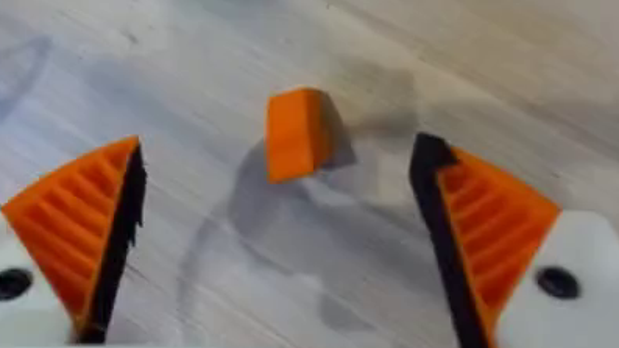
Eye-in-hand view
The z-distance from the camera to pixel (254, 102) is 329 millimetres.
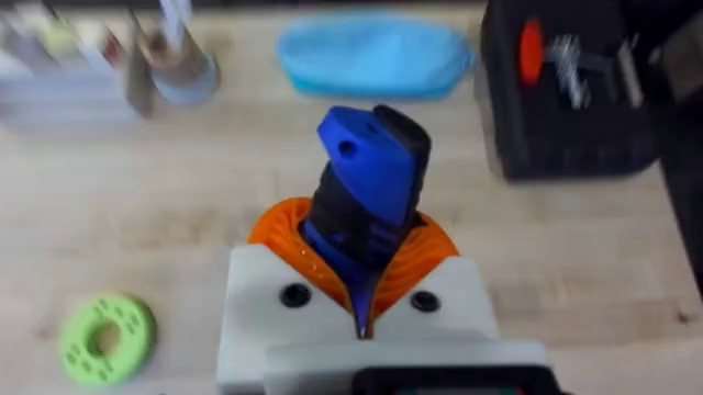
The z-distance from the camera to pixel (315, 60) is 488 millimetres.
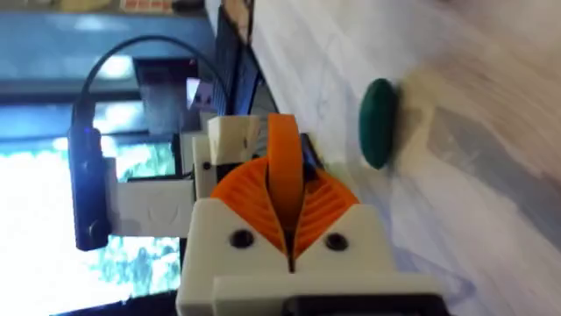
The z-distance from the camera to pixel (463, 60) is 237 millimetres.
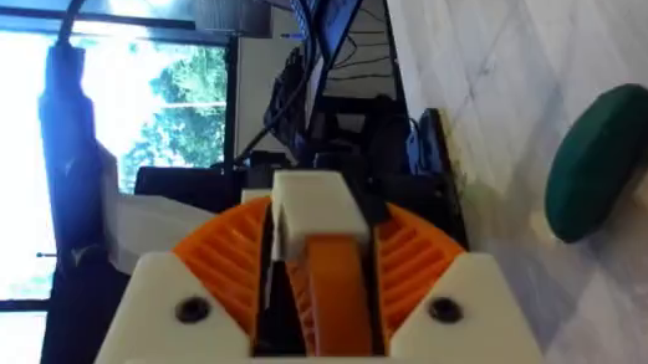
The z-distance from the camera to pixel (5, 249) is 2287 millimetres.
